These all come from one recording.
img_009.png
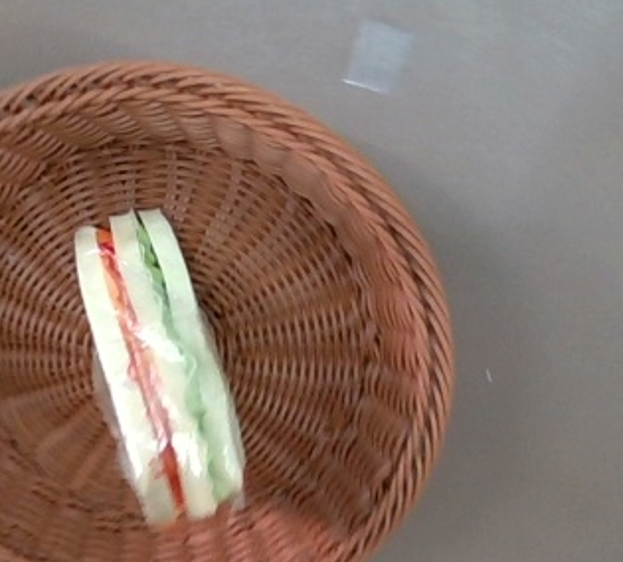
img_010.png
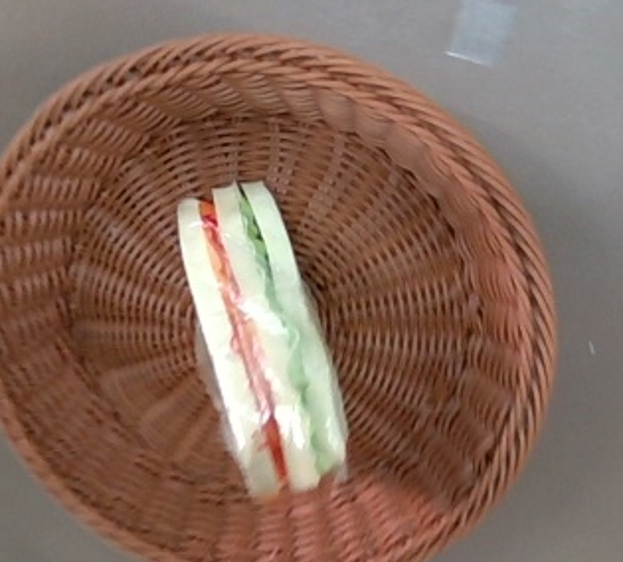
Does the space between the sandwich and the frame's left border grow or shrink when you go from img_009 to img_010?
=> Grow.
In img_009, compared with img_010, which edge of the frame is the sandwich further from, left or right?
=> Right.
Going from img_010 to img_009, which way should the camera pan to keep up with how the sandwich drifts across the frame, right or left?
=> Left.
